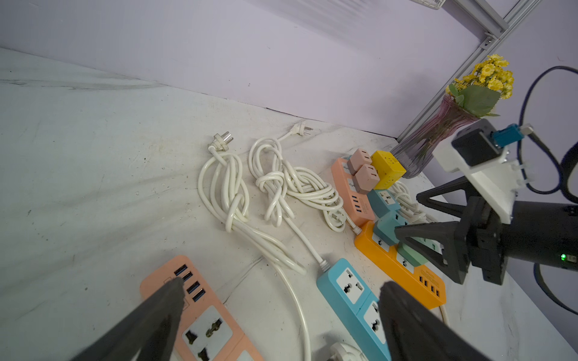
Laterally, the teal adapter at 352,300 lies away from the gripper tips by 0.090 meters right.
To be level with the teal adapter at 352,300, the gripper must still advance 0.109 meters.
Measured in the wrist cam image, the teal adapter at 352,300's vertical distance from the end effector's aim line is 0.169 meters down.
